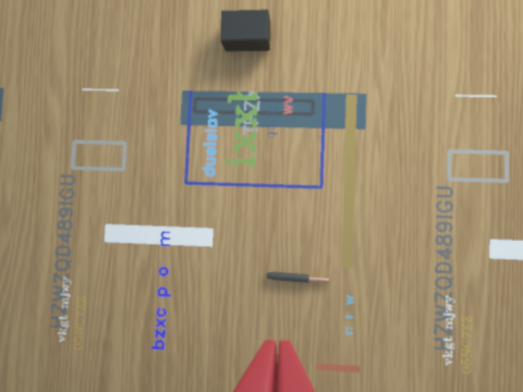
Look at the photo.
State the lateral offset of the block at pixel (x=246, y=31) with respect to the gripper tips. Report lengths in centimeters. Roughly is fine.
left by 4
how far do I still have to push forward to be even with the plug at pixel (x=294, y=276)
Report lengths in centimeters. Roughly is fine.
19
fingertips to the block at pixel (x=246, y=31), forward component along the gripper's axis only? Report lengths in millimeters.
275
